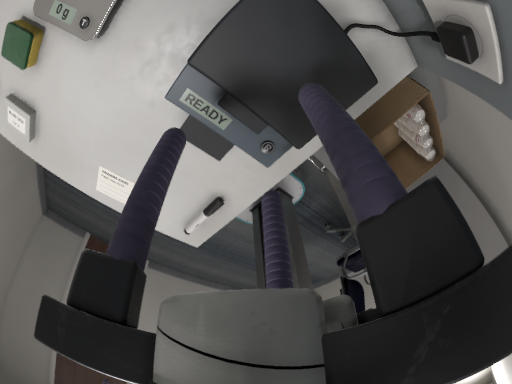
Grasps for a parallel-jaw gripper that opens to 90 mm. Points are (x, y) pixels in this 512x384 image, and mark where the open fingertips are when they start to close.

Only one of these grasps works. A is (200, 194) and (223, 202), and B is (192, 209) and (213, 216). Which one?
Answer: B

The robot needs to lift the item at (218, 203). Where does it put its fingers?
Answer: [[194, 210], [208, 218]]

